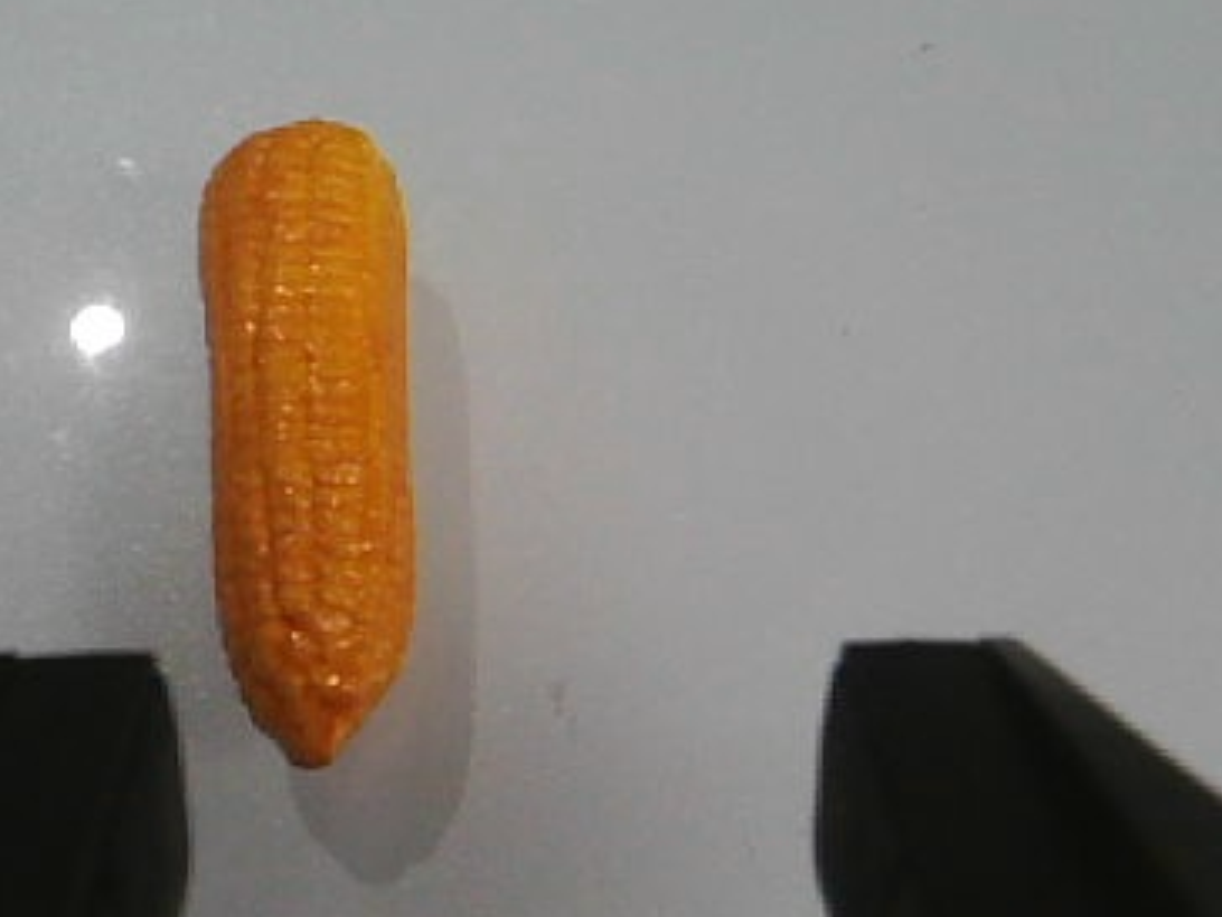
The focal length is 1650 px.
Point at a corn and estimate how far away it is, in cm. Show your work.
Position in the image: (303, 209)
Endpoints: (299, 122), (319, 763)
Apparent span = sqrt((319 - 299)**2 + (763 - 122)**2) = 641 px
True span ~ 13.2 cm
Depth = focal length * true span / apparent span = 1650 * 13.2 / 641 = 34.0 cm
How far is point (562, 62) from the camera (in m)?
0.410
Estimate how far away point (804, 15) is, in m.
0.415
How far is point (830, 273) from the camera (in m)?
0.377
